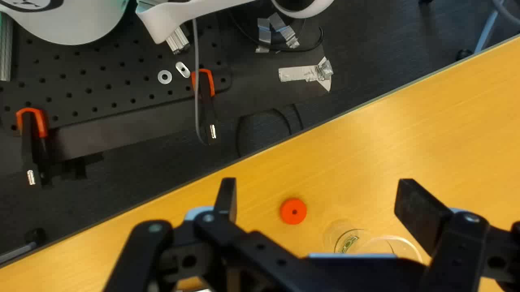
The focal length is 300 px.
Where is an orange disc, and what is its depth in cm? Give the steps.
Location: (293, 209)
Edges: (280, 211), (306, 211)
Span in the image = 306 − 280 = 26 px
Physical span ≈ 3.6 cm
Depth = focal length × physical span / span in the image = 300 × 3.6 / 26 = 41.5 cm
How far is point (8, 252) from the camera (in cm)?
132.3
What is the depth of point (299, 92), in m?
0.472
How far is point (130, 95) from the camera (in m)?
0.415
